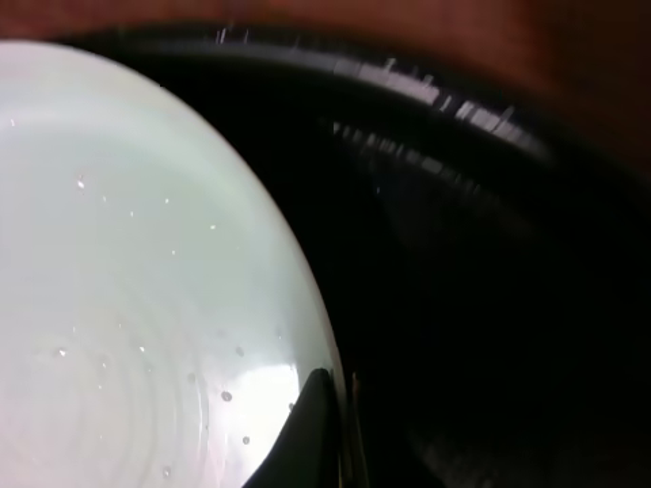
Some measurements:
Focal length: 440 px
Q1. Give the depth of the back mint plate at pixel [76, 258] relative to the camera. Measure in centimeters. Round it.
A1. 12cm

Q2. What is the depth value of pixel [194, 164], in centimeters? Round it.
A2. 11cm

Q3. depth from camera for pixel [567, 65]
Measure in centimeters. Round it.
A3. 11cm

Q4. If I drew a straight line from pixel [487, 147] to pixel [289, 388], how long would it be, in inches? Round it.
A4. 3in

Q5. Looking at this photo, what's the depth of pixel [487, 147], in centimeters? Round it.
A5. 10cm

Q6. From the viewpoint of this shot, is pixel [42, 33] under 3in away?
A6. no

